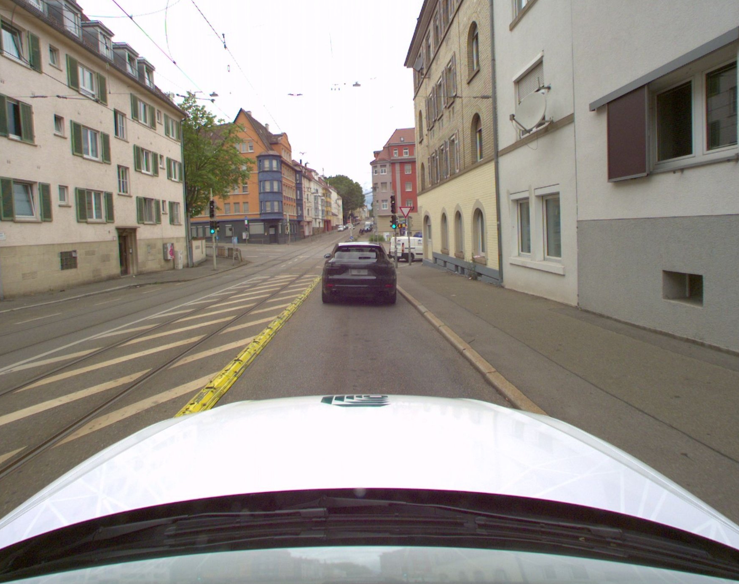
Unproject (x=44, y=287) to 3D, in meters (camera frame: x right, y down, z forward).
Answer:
(-12.72, -0.17, 15.45)

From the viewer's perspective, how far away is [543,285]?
9.81 metres

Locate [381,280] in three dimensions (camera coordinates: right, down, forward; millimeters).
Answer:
(267, -310, 10143)

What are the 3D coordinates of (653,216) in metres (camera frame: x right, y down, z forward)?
(3.98, -1.07, 5.88)

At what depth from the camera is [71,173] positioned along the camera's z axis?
16646 mm

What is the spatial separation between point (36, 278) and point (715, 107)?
19783 mm

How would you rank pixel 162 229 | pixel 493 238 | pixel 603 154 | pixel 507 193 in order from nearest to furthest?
pixel 603 154 → pixel 507 193 → pixel 493 238 → pixel 162 229

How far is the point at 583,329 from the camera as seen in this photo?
667 cm

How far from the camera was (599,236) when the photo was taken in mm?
7186

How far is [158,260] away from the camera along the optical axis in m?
24.8

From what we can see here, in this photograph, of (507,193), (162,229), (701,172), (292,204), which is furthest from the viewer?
(292,204)

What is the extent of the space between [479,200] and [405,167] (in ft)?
216

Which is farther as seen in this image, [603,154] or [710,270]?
[603,154]

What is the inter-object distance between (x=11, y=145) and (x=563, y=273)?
59.7ft

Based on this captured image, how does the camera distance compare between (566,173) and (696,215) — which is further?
(566,173)

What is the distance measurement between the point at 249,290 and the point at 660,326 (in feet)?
37.9

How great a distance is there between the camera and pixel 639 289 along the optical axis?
637 centimetres

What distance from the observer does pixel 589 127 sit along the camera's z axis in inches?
281

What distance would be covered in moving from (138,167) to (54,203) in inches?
282

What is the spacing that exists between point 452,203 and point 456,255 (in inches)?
90.7

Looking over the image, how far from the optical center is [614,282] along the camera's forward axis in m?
6.92

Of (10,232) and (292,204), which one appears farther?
(292,204)

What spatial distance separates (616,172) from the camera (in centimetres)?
637
